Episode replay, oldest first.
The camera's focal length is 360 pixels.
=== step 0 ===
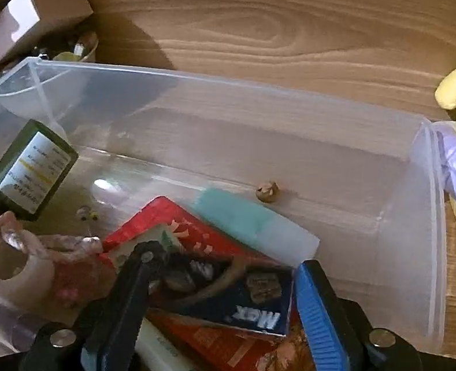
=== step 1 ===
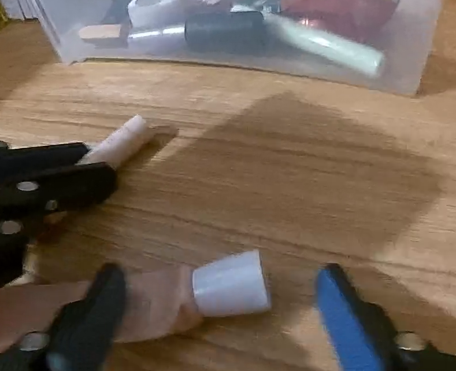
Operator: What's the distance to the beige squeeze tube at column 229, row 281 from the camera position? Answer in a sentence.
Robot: Judging by eye, the beige squeeze tube at column 229, row 281 is 11.2 cm from the camera.
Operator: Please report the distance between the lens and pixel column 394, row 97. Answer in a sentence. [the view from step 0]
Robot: The camera is separated from pixel column 394, row 97 by 25.8 cm.
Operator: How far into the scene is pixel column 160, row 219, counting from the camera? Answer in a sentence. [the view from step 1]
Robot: The distance between the camera and pixel column 160, row 219 comes out to 15.4 cm.
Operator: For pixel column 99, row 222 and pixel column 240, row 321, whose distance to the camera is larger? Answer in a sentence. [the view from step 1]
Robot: Ranking pixel column 99, row 222 and pixel column 240, row 321 by depth, the farther comes out as pixel column 99, row 222.
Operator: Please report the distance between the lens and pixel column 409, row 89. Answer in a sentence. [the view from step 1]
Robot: The camera is separated from pixel column 409, row 89 by 17.3 cm.
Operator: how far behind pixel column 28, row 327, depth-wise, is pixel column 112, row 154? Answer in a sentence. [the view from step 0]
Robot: Pixel column 112, row 154 is farther from the camera than pixel column 28, row 327 by 11.1 cm.
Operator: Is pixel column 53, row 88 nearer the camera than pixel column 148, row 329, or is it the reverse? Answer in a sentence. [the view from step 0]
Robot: Of pixel column 53, row 88 and pixel column 148, row 329, the lower depth value goes to pixel column 148, row 329.
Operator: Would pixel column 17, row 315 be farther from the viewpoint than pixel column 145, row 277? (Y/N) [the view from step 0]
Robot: Y
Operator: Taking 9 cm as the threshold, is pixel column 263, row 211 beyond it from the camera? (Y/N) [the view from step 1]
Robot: Y
